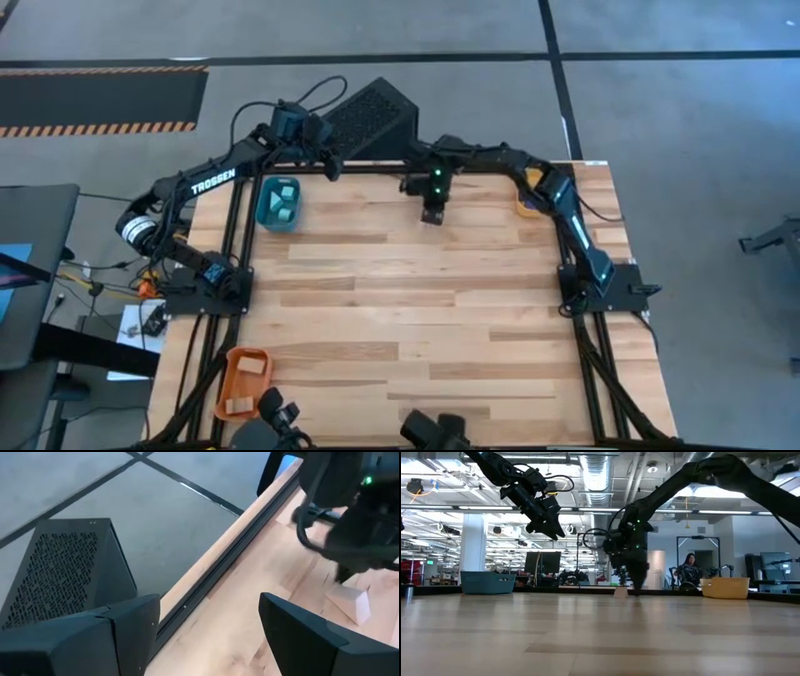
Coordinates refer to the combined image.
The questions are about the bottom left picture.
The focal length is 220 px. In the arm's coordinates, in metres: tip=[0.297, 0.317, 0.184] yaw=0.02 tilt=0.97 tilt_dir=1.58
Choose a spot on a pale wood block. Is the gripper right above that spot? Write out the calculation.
Pale wood block: pixel (352, 602)
Going straight down, the gripper lands at: (195, 673)
Offset right in the image ≈ 0.229 m
Offset up in the image ≈ 0.092 m
Image right, in the arm's axes = (cos(yaw), sin(yaw)) = (cos(0.02), sin(0.02)) = (1.000, 0.020)
Image up, in the arm's axes = (-sin(yaw), cos(yaw)) = (-0.020, 1.000)
Move = offset right × image right + offset up × image up = 0.229 × (1.000, 0.020) + 0.092 × (-0.020, 1.000) = (0.227, 0.097) m
Target = tip + move = (0.297, 0.317) + (0.227, 0.097) = (0.524, 0.414) m
Length of the move = √(0.227² + 0.097²) = 0.247 m
Lined up (within 0.02 m)? 0.247 ≥ 0.02, so no
